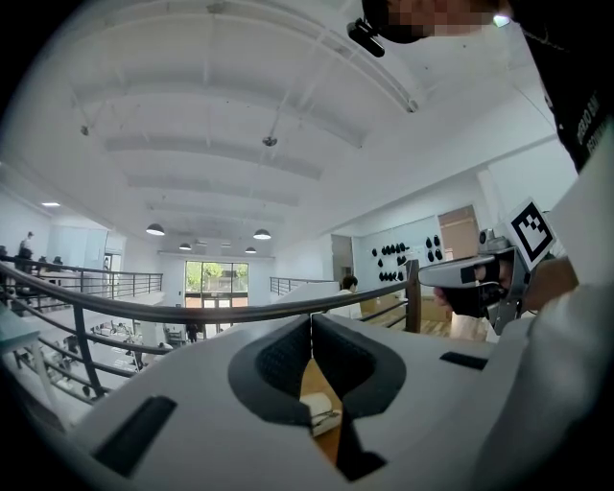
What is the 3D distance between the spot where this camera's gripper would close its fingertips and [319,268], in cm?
384.3

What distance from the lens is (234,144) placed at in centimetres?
245.6

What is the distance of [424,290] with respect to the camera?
284.5 cm

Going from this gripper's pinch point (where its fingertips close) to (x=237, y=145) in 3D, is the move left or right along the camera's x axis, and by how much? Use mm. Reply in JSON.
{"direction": "left", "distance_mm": 1485}

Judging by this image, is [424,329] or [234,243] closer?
[424,329]

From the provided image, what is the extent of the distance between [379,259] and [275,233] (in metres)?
4.420

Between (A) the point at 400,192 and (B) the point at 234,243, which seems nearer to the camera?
(A) the point at 400,192

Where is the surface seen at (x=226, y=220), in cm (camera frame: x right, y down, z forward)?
(-327.8, -99.2, 535.3)

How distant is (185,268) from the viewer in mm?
5393

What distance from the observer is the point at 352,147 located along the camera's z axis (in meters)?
2.646

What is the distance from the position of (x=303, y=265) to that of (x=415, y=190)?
12.058ft

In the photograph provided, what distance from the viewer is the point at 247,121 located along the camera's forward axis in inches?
77.93

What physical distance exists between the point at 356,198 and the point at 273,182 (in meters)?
2.399

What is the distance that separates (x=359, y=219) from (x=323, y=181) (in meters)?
1.525

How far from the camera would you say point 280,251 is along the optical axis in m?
6.091

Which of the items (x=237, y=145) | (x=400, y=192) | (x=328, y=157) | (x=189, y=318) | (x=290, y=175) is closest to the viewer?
(x=189, y=318)

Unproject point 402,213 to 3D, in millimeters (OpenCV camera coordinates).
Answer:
(2252, -748, 3064)

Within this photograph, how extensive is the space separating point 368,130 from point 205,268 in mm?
7315

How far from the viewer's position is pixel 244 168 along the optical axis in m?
3.194

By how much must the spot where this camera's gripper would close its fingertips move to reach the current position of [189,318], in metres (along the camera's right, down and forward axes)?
(-0.568, 0.299, 0.415)

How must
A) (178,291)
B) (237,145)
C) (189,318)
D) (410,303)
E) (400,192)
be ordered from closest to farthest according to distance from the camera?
1. (189,318)
2. (410,303)
3. (400,192)
4. (237,145)
5. (178,291)

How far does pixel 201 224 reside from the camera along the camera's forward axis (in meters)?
5.186

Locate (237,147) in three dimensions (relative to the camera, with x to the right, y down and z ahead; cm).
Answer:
(-149.9, -207.1, 255.0)

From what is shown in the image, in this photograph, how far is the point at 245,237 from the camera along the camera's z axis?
634.5cm

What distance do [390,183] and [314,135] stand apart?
170.2 centimetres

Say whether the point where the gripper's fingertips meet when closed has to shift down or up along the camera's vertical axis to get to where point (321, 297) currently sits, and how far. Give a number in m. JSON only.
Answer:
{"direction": "down", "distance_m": 0.922}

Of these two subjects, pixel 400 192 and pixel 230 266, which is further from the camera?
pixel 230 266
